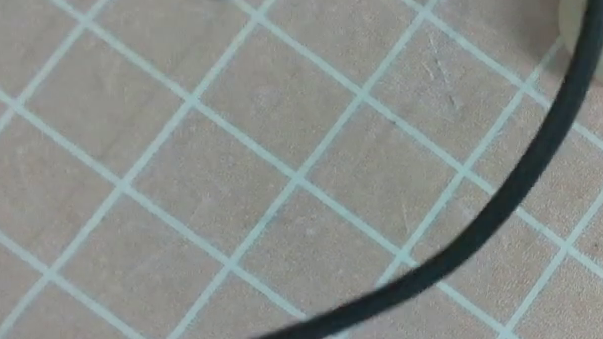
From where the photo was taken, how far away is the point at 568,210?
335 mm

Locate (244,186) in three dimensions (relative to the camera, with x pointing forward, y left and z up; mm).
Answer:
(347, 21, -7)

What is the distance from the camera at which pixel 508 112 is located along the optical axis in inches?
13.51

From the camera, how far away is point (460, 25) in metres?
0.351

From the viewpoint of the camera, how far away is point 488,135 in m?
0.342

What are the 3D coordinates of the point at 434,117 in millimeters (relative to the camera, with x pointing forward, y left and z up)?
(345, -50, 20)

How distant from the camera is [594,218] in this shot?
13.13 inches

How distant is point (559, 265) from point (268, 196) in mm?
112

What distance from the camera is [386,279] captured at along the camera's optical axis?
33.7 cm

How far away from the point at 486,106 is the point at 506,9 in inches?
1.56

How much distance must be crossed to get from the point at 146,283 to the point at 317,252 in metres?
0.063

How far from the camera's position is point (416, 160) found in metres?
0.343

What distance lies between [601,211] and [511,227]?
35 millimetres

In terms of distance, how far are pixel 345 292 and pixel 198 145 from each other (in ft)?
0.255

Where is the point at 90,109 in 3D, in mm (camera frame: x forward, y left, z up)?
(357, 77, 22)

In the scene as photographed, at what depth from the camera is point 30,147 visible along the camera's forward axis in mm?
357

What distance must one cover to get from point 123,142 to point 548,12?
0.554ft

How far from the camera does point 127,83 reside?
35.8cm

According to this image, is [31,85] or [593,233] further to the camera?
[31,85]
